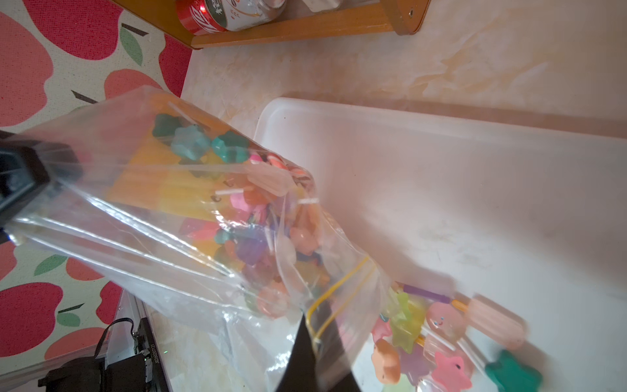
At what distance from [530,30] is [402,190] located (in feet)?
0.404

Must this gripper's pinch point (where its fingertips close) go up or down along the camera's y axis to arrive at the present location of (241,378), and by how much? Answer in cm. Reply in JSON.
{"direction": "down", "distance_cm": 16.6}

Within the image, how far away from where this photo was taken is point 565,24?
5.18 inches

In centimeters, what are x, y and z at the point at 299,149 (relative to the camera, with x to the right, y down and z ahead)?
(-1.7, -4.4, 25.3)

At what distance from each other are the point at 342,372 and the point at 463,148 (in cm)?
15.2

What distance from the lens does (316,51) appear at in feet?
0.855

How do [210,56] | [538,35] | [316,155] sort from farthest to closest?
1. [210,56]
2. [316,155]
3. [538,35]

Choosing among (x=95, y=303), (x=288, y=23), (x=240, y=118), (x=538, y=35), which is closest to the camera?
(x=538, y=35)

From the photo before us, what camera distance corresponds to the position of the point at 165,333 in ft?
1.376

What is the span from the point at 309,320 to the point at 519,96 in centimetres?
17.6

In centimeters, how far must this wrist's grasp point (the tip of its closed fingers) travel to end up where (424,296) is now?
10.0

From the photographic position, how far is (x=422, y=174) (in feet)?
0.547

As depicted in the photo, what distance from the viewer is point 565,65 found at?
12.9 cm

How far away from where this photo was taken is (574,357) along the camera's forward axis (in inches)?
4.38

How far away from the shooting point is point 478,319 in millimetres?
136

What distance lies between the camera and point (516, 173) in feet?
0.439

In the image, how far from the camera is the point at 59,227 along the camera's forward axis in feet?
0.304

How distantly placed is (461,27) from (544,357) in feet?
0.673

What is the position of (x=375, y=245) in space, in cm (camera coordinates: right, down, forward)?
(5.1, 4.3, 18.2)

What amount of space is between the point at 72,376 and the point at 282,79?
1.712ft

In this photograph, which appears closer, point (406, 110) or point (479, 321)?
point (479, 321)

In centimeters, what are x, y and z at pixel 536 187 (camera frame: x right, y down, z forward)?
(12.9, -0.1, 12.8)

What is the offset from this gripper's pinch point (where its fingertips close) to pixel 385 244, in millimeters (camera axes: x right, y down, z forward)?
(57, -10, 82)

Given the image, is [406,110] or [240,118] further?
[240,118]

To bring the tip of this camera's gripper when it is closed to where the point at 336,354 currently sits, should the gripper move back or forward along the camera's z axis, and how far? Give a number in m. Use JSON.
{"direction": "back", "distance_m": 0.029}

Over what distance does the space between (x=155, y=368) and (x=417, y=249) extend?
518 mm

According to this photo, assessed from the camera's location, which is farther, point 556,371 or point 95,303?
point 95,303
